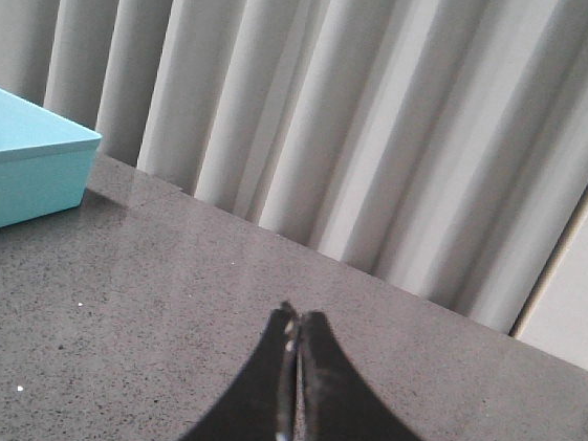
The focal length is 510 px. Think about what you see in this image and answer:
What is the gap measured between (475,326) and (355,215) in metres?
0.230

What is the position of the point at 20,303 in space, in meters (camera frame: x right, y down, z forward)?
(-0.255, 0.077, 0.489)

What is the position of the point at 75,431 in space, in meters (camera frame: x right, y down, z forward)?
(-0.158, 0.152, 0.381)

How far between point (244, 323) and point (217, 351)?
65mm

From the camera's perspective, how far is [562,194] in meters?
0.670

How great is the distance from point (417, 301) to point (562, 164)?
268 millimetres

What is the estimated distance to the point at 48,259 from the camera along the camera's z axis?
0.567 metres

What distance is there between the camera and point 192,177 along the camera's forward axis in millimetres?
895

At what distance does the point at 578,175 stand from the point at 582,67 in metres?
0.139

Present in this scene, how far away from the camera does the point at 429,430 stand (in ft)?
1.638

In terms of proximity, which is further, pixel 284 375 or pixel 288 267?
pixel 288 267

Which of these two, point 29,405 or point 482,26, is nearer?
point 29,405

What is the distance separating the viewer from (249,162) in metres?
0.840

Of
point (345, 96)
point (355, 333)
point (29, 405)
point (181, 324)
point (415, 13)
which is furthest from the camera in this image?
point (345, 96)

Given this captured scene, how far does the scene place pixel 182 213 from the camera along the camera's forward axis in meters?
0.781

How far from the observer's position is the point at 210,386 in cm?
46.4

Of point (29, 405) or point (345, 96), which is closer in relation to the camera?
point (29, 405)

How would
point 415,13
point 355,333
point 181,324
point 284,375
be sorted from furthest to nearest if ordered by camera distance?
point 415,13, point 355,333, point 181,324, point 284,375

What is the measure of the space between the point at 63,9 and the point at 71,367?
0.675 metres

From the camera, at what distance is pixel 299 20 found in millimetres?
761

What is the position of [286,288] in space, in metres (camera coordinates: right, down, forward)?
(-0.009, 0.088, 0.666)

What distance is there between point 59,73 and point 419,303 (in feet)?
2.368

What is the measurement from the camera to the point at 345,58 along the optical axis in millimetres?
729
